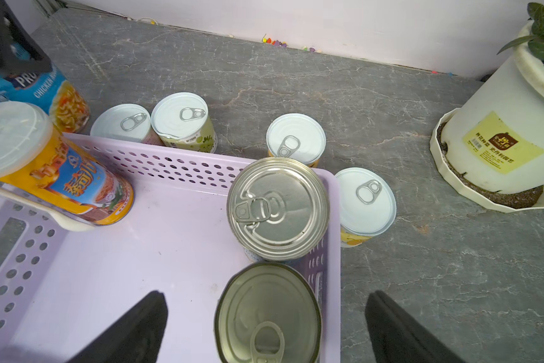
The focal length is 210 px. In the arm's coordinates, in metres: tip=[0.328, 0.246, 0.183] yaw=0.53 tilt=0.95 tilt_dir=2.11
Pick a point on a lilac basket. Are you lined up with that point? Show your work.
Lilac basket: pixel (129, 262)
Where the gripper would land if lowered vertically: (264, 304)
Offset right in the image ≈ -0.166 m
Offset up in the image ≈ 0.039 m
Image right, in the arm's axes = (cos(yaw), sin(yaw)) = (cos(0.53), sin(0.53)) = (0.863, 0.506)
Image up, in the arm's axes = (-sin(yaw), cos(yaw)) = (-0.506, 0.863)
Move = offset right × image right + offset up × image up = -0.166 × (0.863, 0.506) + 0.039 × (-0.506, 0.863) = (-0.163, -0.050) m
New position = tip + move = (0.328, 0.246) + (-0.163, -0.050) = (0.165, 0.196) m
Distance to move = √((-0.163)² + (-0.050)²) = 0.170 m
Lined up (within 0.02 m)? 0.170 ≥ 0.02, so no
